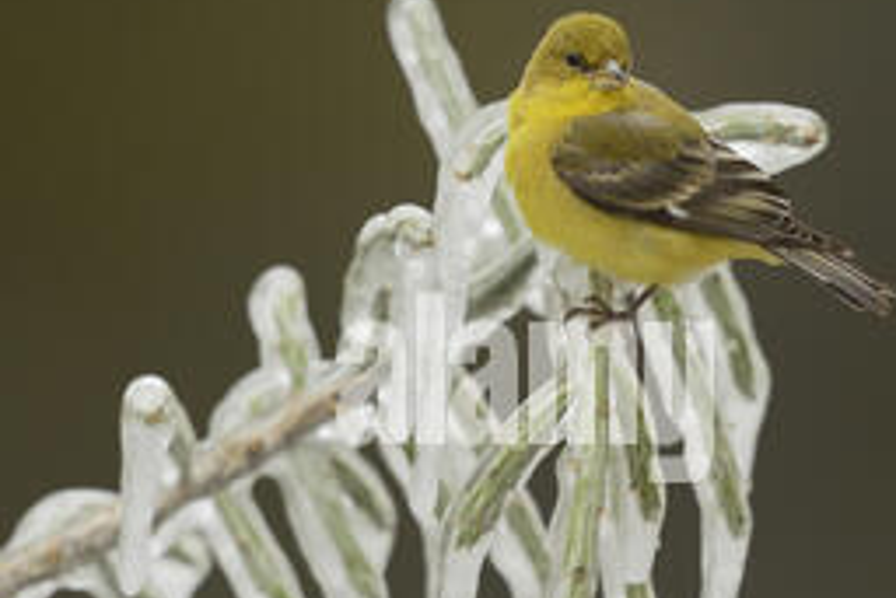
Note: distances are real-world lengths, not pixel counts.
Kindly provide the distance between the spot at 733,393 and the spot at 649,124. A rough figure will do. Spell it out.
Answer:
Three inches.
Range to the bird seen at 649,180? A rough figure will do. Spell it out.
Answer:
Twenty-five inches.
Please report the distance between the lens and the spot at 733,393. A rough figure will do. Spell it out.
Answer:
Twenty-six inches.
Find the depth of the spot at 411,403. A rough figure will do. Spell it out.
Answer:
Twenty-six inches.
